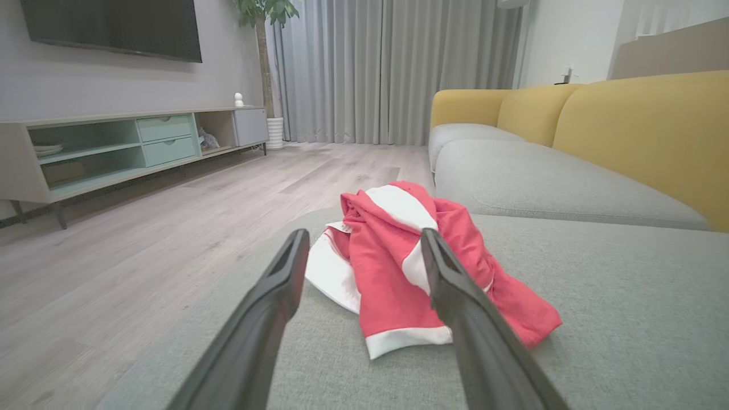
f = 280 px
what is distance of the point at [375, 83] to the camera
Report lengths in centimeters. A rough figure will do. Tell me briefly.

The distance from the camera to the point at [375, 83] is 347 centimeters.

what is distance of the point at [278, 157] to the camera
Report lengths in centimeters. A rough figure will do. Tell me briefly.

The distance from the camera to the point at [278, 157] is 288 centimeters.

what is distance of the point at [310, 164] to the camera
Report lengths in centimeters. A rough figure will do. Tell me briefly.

The distance from the camera to the point at [310, 164] is 258 centimeters.

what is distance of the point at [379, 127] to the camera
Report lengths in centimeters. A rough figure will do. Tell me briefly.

The distance from the camera to the point at [379, 127] is 367 centimeters.

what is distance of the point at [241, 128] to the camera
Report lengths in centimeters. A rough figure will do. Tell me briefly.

The distance from the camera to the point at [241, 128] is 247 centimeters.

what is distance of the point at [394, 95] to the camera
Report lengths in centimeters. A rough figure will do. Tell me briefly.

The distance from the camera to the point at [394, 95] is 349 centimeters.

